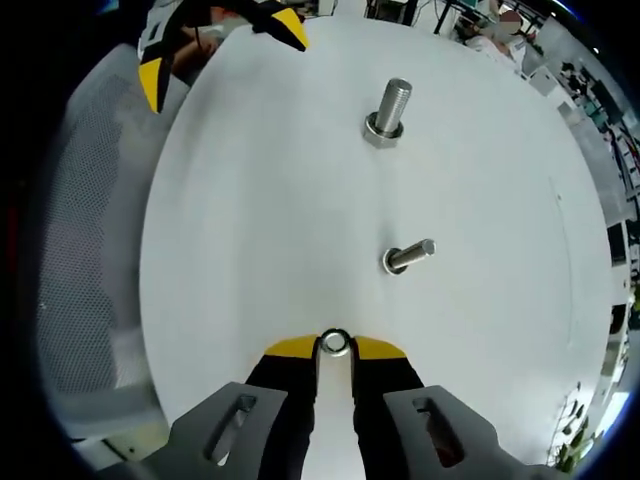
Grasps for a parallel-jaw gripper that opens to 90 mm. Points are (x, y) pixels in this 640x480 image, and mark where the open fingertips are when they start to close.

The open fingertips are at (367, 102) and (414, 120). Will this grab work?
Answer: Yes

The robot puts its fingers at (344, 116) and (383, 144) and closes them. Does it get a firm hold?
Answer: No

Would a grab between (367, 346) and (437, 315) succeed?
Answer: No

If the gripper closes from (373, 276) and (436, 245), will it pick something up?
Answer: Yes

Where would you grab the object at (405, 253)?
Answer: [[398, 227], [410, 288]]

